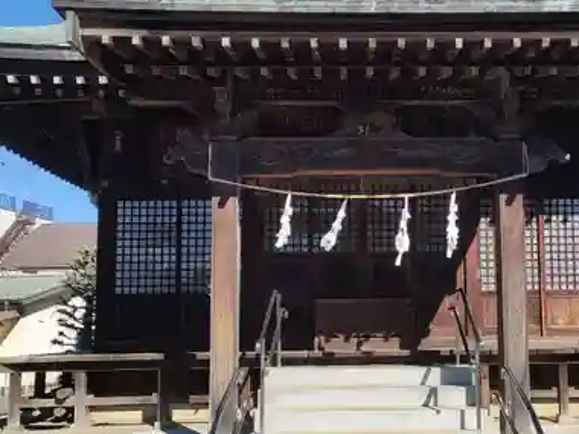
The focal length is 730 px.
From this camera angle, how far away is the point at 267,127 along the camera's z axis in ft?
28.0

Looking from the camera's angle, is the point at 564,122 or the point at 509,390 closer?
the point at 509,390

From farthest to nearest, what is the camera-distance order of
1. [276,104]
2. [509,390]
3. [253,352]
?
1. [253,352]
2. [276,104]
3. [509,390]

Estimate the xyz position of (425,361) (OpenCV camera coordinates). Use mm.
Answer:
(1950, 2073, 10221)

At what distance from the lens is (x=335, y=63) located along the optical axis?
7101 mm

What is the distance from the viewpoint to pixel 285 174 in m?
7.73

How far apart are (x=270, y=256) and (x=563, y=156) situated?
462cm

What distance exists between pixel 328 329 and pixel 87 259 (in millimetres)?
11910

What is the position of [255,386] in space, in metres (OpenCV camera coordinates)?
(-0.43, 2.14, 9.24)

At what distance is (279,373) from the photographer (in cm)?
860

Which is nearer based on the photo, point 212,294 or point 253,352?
point 212,294

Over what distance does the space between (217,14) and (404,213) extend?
2.88 meters

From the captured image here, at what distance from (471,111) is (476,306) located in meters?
3.61

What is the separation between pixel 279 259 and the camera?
419 inches

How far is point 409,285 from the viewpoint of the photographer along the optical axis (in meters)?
10.5

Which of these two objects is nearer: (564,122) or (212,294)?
(212,294)

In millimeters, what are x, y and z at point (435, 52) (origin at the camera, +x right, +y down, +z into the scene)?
(1367, -1539, 6830)

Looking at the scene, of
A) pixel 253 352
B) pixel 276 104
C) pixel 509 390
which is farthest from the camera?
pixel 253 352

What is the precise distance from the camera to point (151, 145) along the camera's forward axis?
35.8 feet

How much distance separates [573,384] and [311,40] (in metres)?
6.58

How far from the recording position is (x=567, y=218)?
1044 cm

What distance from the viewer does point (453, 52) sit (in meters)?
6.73

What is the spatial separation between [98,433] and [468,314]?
504 cm
